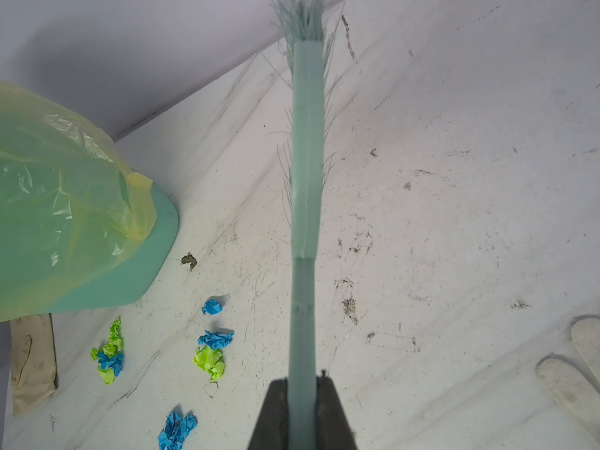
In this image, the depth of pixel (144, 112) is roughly 567 mm.
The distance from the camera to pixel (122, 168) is 355 mm.
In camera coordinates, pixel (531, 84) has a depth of 291 mm.
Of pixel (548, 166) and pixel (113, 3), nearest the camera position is pixel (548, 166).
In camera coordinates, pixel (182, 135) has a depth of 505 mm.
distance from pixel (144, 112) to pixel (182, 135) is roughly 130 mm
